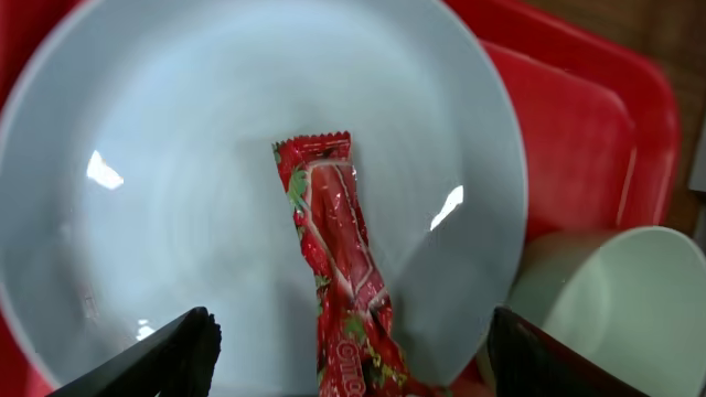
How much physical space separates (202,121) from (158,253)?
50mm

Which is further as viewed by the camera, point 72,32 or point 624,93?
point 624,93

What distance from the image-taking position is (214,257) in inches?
5.38

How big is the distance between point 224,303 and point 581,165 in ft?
0.63

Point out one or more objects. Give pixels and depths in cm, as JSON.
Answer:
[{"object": "round white plate", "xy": [166, 199], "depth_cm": 12.8}, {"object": "red candy wrapper", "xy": [335, 238], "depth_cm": 12.8}]

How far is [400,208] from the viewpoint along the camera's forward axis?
0.527ft

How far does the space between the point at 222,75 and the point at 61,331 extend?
0.10m

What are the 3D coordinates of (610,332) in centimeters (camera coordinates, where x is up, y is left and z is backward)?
(-7.6, -14.6, -20.2)

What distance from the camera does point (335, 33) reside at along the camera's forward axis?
13.8 cm

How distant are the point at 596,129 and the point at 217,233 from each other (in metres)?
0.20

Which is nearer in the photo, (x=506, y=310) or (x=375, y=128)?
(x=506, y=310)

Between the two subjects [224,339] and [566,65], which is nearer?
[224,339]

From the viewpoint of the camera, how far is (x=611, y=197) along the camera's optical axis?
20.5cm

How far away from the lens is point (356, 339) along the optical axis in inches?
5.11

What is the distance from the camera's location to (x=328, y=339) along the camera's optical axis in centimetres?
12.9

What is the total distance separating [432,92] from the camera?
0.15m

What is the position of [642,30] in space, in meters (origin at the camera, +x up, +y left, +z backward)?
(0.096, -0.163, -0.200)

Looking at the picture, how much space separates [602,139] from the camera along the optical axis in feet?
0.65
